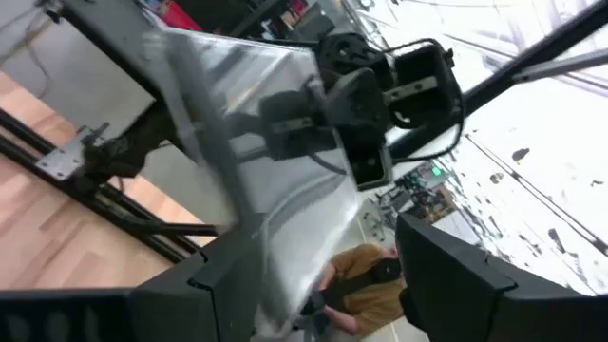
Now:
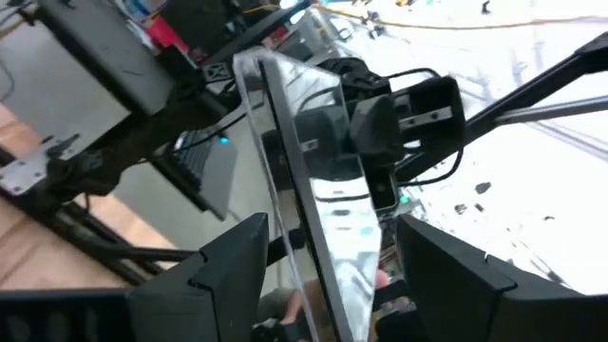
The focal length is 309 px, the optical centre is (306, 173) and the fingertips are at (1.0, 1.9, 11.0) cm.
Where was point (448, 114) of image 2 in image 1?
[433, 84]
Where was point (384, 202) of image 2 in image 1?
[371, 176]
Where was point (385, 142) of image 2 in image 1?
[370, 116]
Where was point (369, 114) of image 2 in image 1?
[346, 89]
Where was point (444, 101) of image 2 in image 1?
[428, 71]
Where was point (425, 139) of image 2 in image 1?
[414, 110]
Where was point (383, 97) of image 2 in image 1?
[364, 71]
